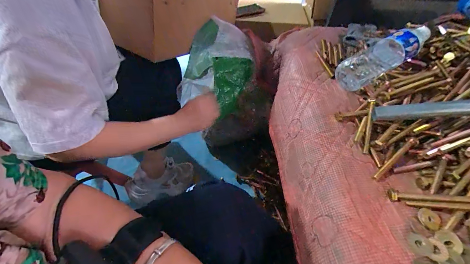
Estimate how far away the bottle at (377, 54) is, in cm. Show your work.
Opposite edges: (338, 83), (430, 30)
Real size ≈ 22.0 cm
Size in the image = √((430 - 338)² + (83 - 30)²) = 106 px
Focal length ≈ 220 px
Depth = focal length × real size / size in the image = 220 × 22.0 / 106 = 45.7 cm
